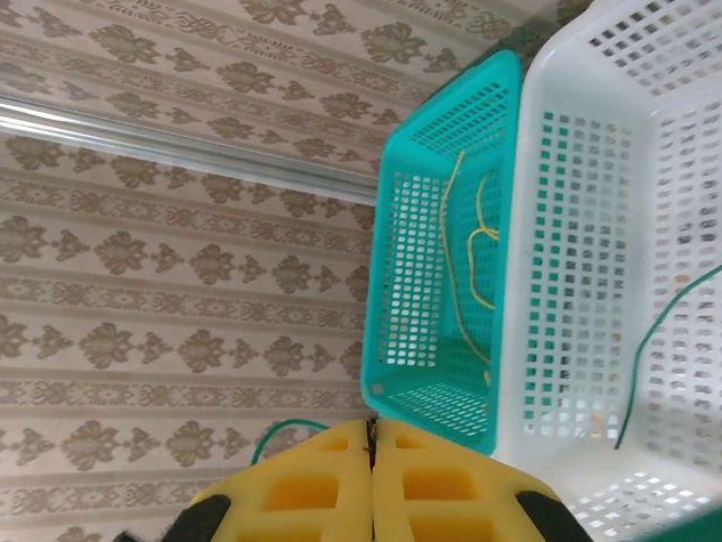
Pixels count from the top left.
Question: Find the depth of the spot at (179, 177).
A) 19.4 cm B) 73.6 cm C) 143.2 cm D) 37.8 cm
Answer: B)

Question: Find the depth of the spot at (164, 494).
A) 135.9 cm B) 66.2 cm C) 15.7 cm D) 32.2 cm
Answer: B)

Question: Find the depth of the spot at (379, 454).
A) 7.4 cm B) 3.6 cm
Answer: A)

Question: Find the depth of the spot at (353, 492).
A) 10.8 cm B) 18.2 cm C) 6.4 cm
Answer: C)

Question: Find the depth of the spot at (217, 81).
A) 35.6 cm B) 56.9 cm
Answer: B)

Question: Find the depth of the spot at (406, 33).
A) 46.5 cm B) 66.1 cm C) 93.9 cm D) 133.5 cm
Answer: A)

